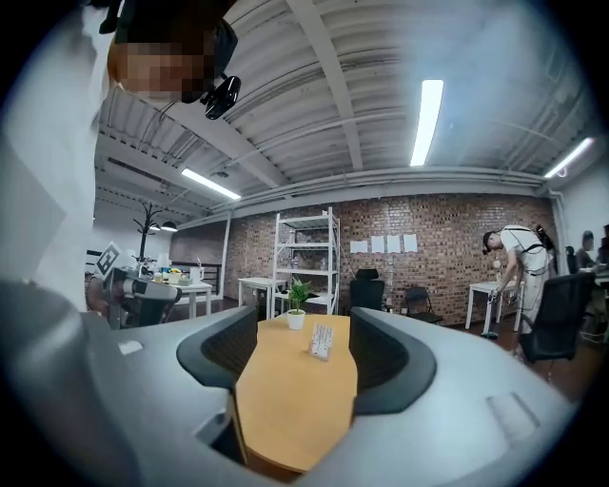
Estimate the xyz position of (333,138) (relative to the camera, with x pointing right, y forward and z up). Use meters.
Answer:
(0.480, 1.919, 1.556)

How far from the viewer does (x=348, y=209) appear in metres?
2.698

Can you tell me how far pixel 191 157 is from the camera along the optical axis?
2.205m

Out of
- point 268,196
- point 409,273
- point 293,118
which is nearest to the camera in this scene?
point 293,118

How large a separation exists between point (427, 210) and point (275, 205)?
10.695 ft

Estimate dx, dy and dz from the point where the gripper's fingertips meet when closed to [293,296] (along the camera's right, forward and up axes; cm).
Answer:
(-4.5, 70.7, -28.4)

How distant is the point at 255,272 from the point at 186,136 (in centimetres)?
314.4

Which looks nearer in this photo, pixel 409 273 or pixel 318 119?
pixel 318 119

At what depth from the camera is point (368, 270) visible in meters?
2.155

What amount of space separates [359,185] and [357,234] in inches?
36.02

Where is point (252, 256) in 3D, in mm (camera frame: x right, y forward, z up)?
(-1254, 3502, -429)

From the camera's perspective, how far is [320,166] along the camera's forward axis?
8.656 ft

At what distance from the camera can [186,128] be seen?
5.084 feet

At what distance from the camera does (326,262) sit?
2352 millimetres

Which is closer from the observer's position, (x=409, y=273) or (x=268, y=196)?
(x=409, y=273)

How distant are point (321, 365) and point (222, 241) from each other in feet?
14.604

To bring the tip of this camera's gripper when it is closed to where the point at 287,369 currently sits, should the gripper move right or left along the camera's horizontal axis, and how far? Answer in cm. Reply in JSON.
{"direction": "left", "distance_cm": 4.6}

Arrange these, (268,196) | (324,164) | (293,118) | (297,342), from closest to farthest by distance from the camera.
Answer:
(297,342) < (293,118) < (324,164) < (268,196)

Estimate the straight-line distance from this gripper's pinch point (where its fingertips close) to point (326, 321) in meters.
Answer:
0.977

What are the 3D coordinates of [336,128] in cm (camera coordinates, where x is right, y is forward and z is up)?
(49.0, 173.9, 159.1)

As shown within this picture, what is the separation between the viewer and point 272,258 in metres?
3.243

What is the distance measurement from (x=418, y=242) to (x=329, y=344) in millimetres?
2463

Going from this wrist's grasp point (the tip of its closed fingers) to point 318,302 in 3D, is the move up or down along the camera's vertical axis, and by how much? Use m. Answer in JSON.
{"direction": "down", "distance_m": 0.891}

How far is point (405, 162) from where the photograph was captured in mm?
2107

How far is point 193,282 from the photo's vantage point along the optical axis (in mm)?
1703

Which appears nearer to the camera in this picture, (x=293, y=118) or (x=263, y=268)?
(x=293, y=118)

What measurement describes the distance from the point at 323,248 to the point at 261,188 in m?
2.171
